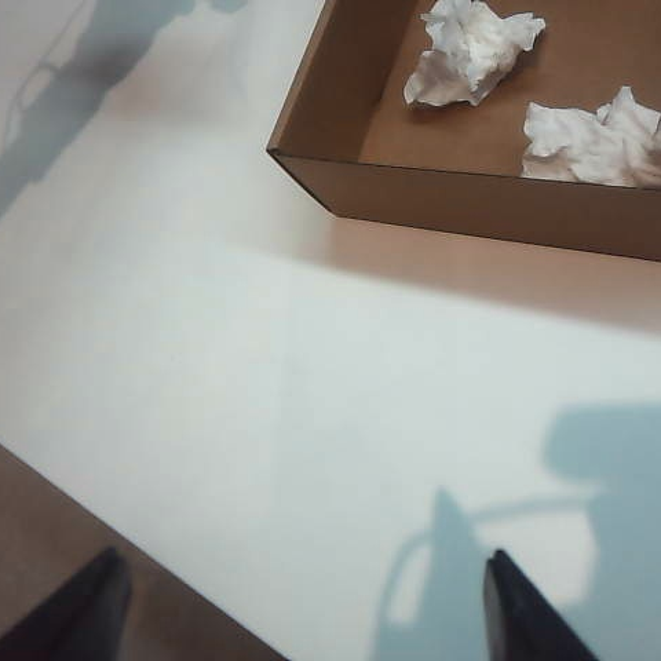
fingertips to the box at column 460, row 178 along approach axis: 0.176 meters
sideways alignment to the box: right 0.042 meters
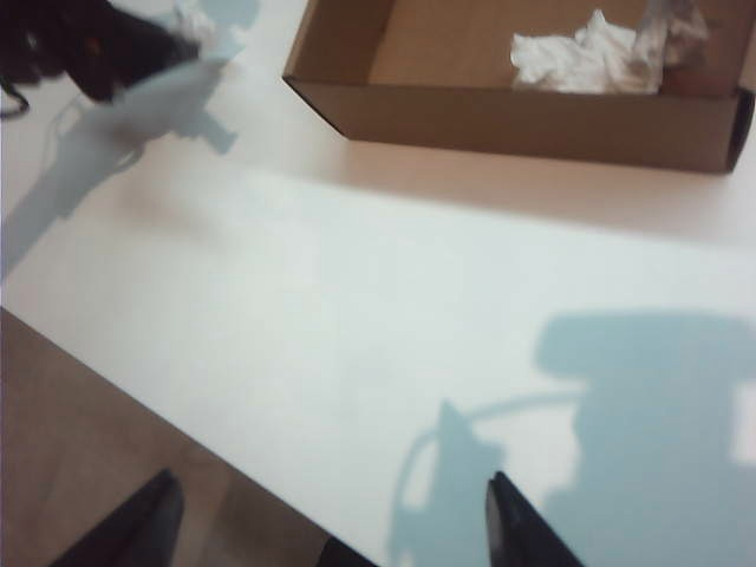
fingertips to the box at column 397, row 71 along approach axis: 0.274 meters
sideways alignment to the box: right 0.011 meters
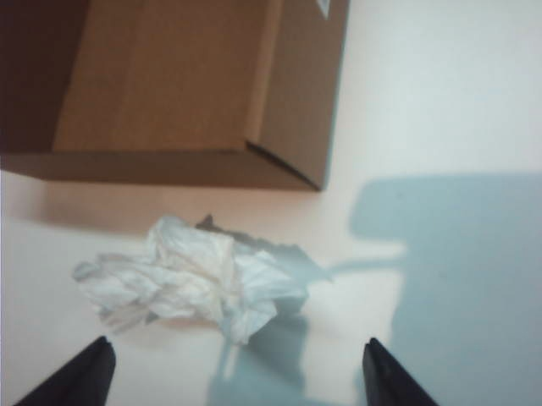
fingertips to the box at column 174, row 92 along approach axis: 0.160 meters
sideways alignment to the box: left 0.053 meters
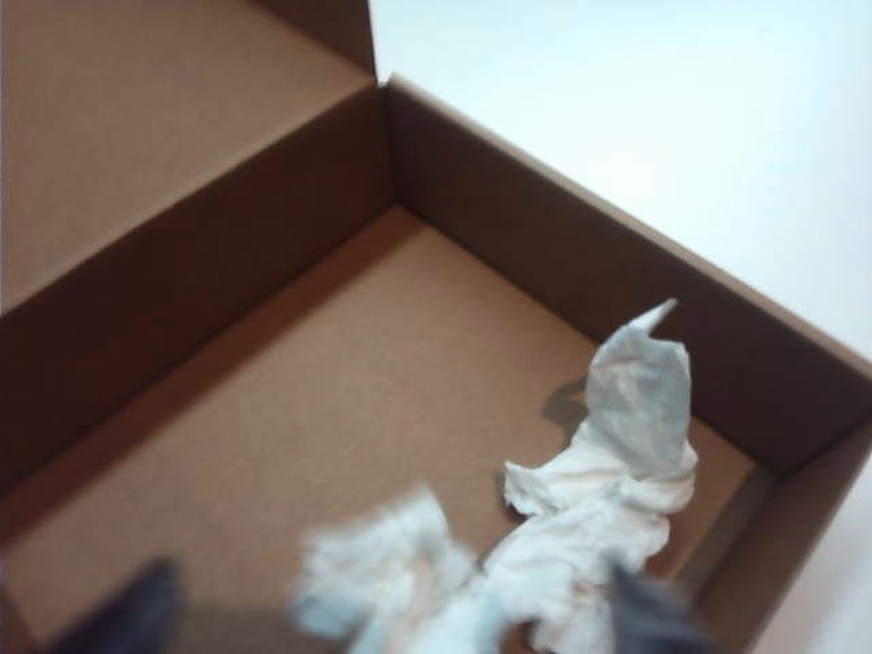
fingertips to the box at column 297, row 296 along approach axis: 0.151 meters
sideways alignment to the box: left 0.050 meters
